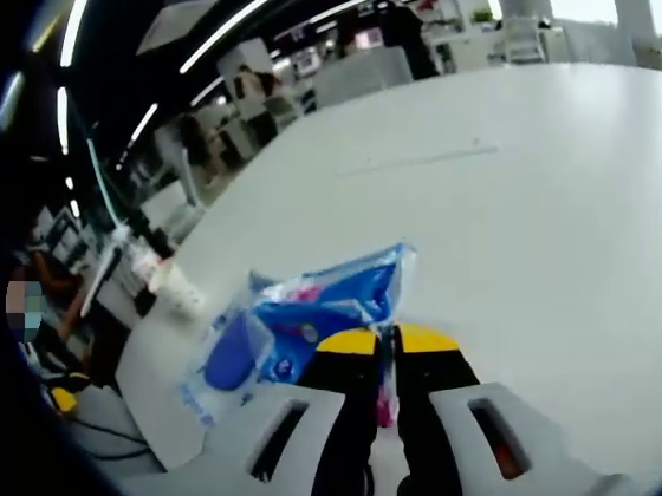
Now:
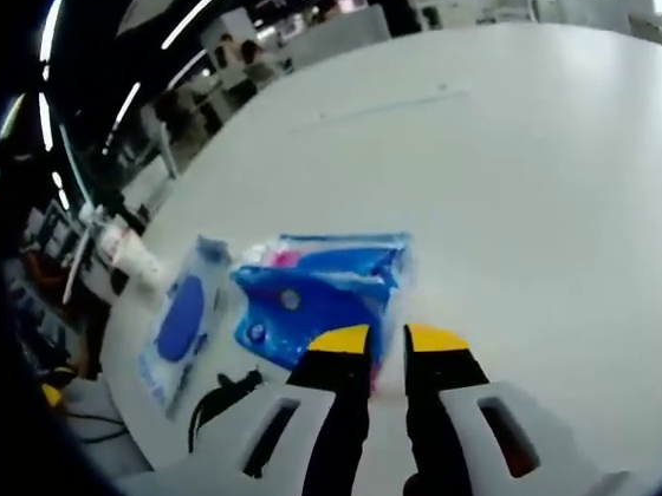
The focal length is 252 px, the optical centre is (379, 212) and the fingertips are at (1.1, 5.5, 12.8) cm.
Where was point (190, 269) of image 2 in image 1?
[242, 305]
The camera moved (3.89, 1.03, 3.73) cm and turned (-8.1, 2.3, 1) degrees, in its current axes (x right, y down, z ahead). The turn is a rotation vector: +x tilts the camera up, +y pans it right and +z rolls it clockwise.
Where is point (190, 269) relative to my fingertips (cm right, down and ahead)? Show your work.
Match in image 1: (242, 305)
Lens distortion: too large to triangulate
Depth ≈ 23.3 cm
Right of the camera ≈ -22.7 cm
Down from the camera ≈ 6.9 cm
From the fingertips = (right, down, depth) − fingertips = (-22.7, 6.9, 23.3) − (1.1, 5.5, 12.8) = (-23.8, 1.4, 10.5) cm
Between the fingers? no
